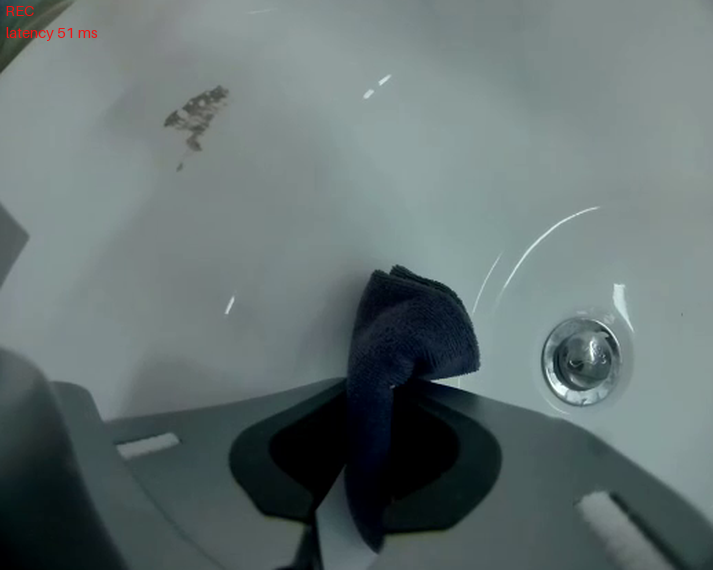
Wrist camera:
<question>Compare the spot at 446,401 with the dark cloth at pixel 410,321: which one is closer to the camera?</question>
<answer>The spot at 446,401.</answer>
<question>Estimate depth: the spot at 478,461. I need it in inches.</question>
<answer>1.6 in.</answer>
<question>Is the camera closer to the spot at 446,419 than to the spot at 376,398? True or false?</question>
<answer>True.</answer>
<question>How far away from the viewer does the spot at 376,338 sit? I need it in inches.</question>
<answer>3.5 in.</answer>
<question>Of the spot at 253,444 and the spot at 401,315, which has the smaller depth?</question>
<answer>The spot at 253,444.</answer>
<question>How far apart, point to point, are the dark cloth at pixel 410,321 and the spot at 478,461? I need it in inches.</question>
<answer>2.3 in.</answer>
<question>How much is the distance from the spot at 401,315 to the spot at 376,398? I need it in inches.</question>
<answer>1.5 in.</answer>
